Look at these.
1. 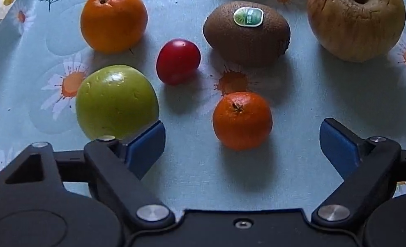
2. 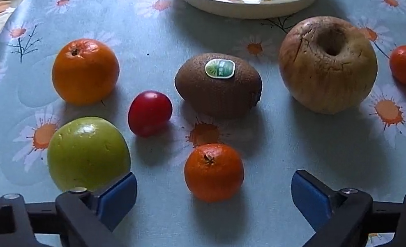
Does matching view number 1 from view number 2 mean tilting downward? yes
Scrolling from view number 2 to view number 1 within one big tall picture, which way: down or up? down
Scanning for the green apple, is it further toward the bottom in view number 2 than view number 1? yes
